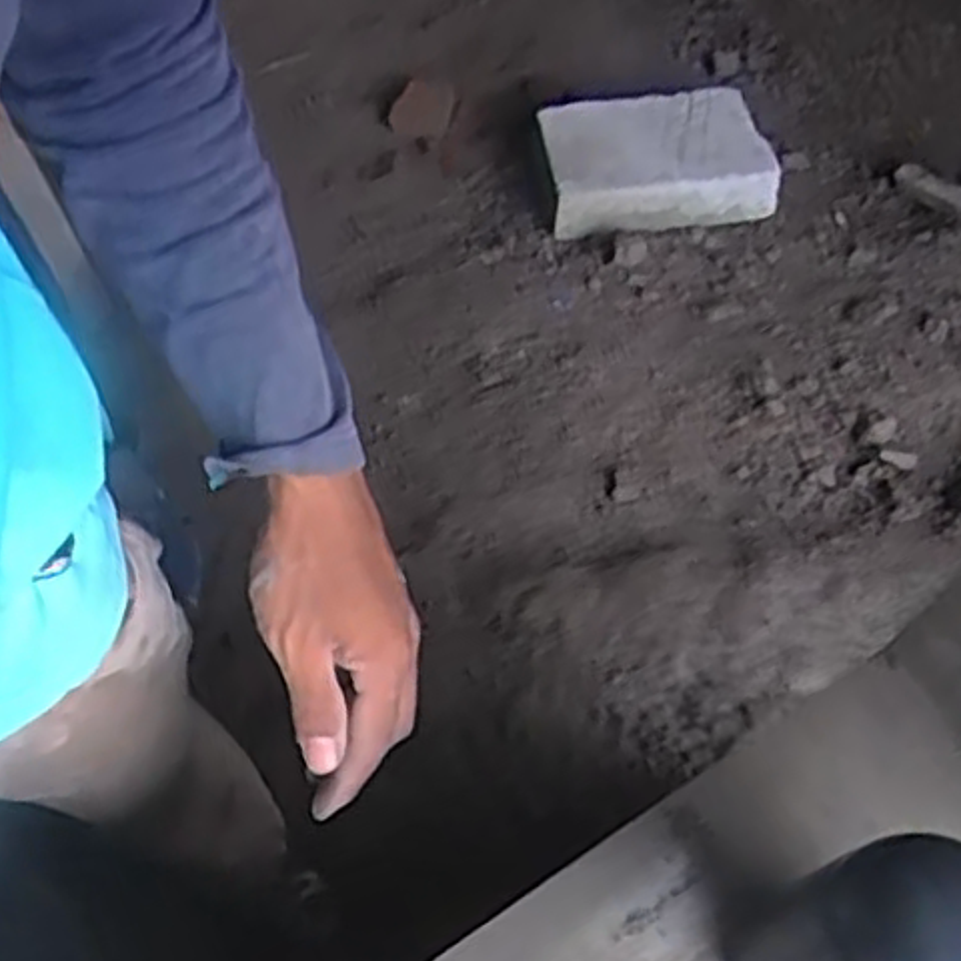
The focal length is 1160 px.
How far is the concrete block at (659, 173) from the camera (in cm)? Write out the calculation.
Endpoints: (549, 175), (775, 153)
Actual size ≈ 35.2 cm
Size in pixels = sqrt((775 - 549)^2 + (175 - 153)^2) = 227 px
Depth = focal length * actual size / size in pixels = 1160 * 35.2 / 227 = 179.9 cm
